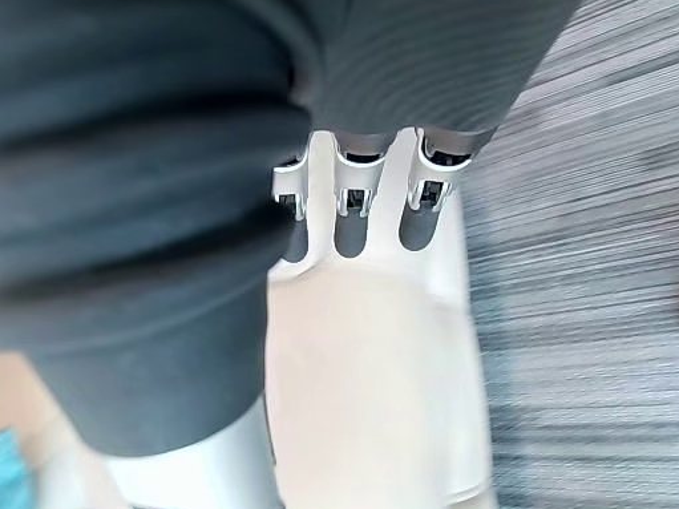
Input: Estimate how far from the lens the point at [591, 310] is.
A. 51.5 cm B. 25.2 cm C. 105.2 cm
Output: A.
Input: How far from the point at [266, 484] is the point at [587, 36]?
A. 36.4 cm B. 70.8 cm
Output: B.
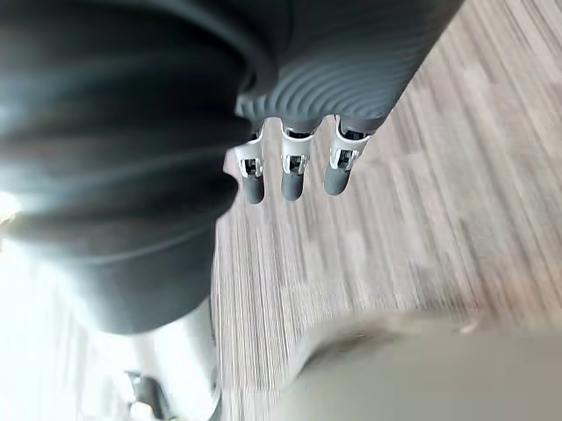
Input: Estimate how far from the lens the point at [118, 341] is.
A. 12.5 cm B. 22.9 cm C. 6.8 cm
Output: C.
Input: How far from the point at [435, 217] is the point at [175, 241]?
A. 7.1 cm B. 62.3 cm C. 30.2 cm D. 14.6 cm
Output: B.
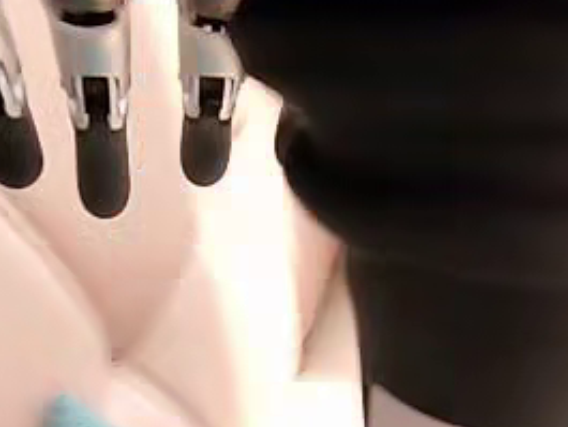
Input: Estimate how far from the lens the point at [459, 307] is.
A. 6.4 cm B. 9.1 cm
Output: A.
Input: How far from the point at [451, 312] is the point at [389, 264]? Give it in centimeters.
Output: 0.7 cm.
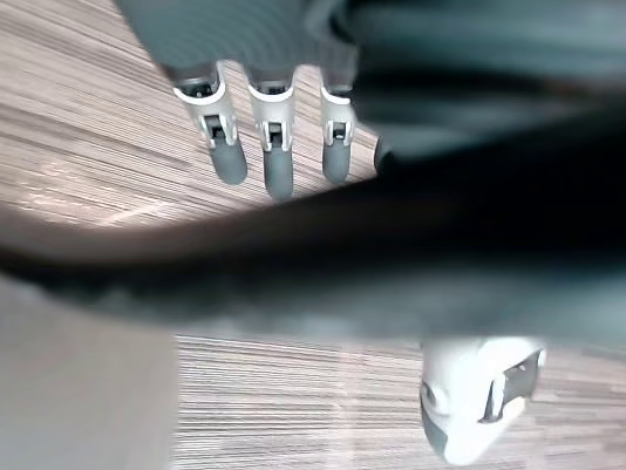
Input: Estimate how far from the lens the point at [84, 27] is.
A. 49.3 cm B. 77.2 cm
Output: A.
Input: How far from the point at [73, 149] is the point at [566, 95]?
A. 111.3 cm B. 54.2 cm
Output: B.
